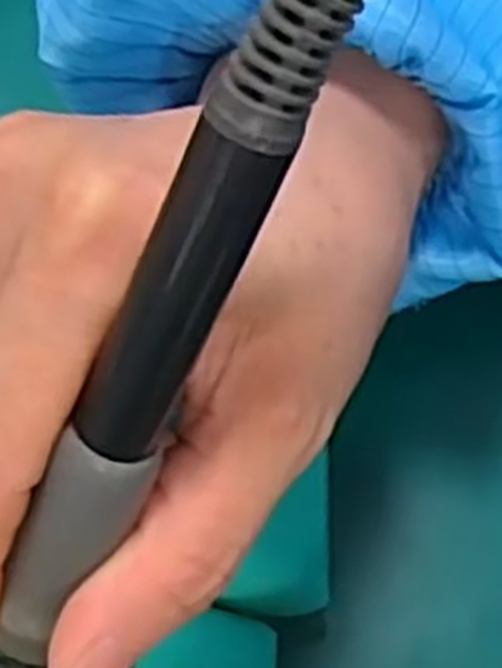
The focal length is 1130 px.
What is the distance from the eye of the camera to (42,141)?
0.554ft

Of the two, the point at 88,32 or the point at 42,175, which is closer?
the point at 42,175

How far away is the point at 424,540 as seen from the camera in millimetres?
289

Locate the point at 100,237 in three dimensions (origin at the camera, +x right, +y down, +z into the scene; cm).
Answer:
(-2.1, -1.4, 15.8)

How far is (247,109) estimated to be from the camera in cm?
13.2

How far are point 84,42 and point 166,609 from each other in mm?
119

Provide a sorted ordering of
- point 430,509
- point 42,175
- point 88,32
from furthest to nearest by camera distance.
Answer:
point 430,509 → point 88,32 → point 42,175

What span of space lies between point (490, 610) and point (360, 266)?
128mm

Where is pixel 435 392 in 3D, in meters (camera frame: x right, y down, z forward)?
(0.047, 0.015, 0.298)

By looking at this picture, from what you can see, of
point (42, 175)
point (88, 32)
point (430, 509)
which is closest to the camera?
point (42, 175)

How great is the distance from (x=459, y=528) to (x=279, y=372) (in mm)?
126

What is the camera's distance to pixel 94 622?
0.571ft

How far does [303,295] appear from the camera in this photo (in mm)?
184

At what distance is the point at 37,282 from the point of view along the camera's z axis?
6.26 inches

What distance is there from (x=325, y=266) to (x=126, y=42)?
0.08m

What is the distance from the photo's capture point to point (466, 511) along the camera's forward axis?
0.29 metres

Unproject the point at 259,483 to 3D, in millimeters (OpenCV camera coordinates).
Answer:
(1, 24, 181)

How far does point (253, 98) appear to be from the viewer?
131mm

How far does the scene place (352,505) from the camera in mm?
289

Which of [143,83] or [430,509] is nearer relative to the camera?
[143,83]

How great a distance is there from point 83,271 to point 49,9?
0.10 meters

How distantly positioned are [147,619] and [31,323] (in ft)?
0.17
